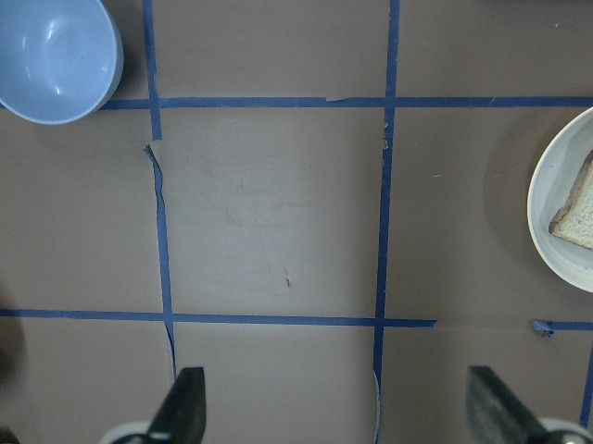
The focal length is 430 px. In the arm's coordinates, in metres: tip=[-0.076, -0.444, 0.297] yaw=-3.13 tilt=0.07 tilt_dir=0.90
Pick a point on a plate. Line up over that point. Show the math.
Plate: at (569, 259)
Going straight down, the gripper lands at: (325, 229)
Gap right in the image ≈ 0.253 m
Gap up in the image ≈ -0.034 m
Image right, in the arm's axes = (cos(yaw), sin(yaw)) = (cos(-3.13), sin(-3.13)) = (-1.000, -0.012)
Image up, in the arm's axes = (-sin(yaw), cos(yaw)) = (0.012, -1.000)
Move = gap right * image right + gap up * image up = 0.253 * (-1.000, -0.012) + (-0.034) * (0.012, -1.000) = (-0.253, 0.031) m
Target = tip + move = (-0.076, -0.444) + (-0.253, 0.031) = (-0.329, -0.413) m
Length of the move = sqrt((-0.253)^2 + 0.031^2) = 0.255 m
Lined up before moving (within 0.02 m)? 0.255 >= 0.02, so no
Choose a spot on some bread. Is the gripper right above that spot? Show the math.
Bread: at (571, 224)
Going straight down, the gripper lands at: (325, 229)
Gap right in the image ≈ 0.245 m
Gap up in the image ≈ 0.005 m
Image right, in the arm's axes = (cos(yaw), sin(yaw)) = (cos(-3.13), sin(-3.13)) = (-1.000, -0.012)
Image up, in the arm's axes = (-sin(yaw), cos(yaw)) = (0.012, -1.000)
Move = gap right * image right + gap up * image up = 0.245 * (-1.000, -0.012) + 0.005 * (0.012, -1.000) = (-0.245, -0.008) m
Target = tip + move = (-0.076, -0.444) + (-0.245, -0.008) = (-0.321, -0.452) m
Length of the move = sqrt((-0.245)^2 + (-0.008)^2) = 0.245 m
Lined up (within 0.02 m)? 0.245 >= 0.02, so no
